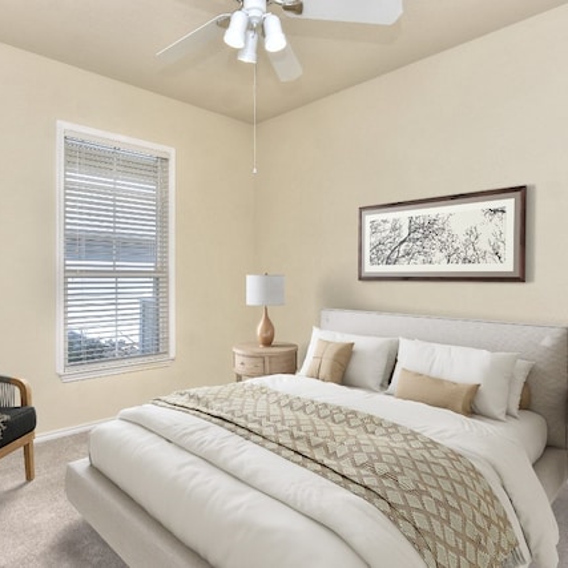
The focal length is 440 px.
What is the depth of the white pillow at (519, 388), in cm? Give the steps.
Edges: (525, 359), (508, 415)
Real span: about 34.6 cm
Span in the image = sqrt((525 - 508)^2 + (415 - 359)^2) = 59 px
Depth = focal length * real span / span in the image = 440 * 34.6 / 59 = 258.0 cm
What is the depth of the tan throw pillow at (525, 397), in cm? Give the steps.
Edges: (527, 382), (523, 409)
Real span: about 17.5 cm
Span in the image = sqrt((527 - 523)^2 + (409 - 382)^2) = 27 px
Depth = focal length * real span / span in the image = 440 * 17.5 / 27 = 285.2 cm
